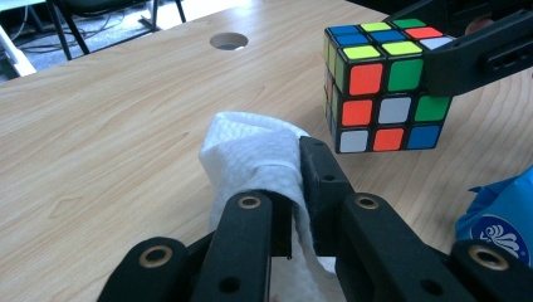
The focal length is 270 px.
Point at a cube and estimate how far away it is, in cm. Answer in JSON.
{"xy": [379, 88], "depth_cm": 12.9}
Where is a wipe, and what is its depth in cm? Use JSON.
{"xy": [252, 156], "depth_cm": 9.6}
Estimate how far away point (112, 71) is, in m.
0.299
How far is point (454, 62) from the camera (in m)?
0.113
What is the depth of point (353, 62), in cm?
12.1
